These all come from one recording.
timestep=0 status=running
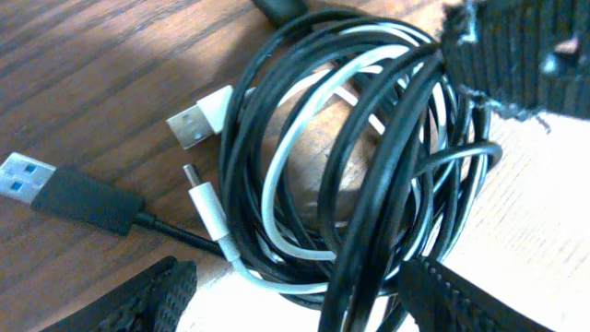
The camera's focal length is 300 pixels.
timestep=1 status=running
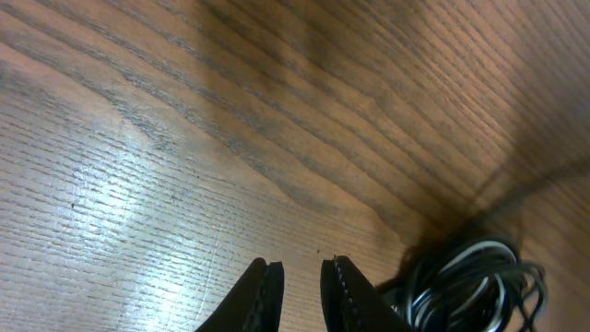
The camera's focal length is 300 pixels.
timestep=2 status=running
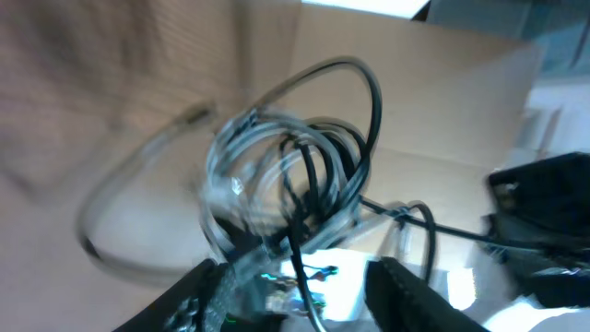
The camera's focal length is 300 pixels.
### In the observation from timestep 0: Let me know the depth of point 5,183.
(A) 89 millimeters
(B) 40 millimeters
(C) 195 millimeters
A

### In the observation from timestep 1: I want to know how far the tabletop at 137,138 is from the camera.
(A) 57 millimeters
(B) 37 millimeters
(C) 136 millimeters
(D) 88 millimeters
C

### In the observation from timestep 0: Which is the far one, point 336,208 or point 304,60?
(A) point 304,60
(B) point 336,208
B

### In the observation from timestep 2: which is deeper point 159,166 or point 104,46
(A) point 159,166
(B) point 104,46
A

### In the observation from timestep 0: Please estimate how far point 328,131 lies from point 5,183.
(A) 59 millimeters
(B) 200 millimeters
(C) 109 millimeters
C

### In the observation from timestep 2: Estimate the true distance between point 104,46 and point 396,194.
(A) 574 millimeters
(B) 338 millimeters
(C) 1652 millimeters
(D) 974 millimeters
D

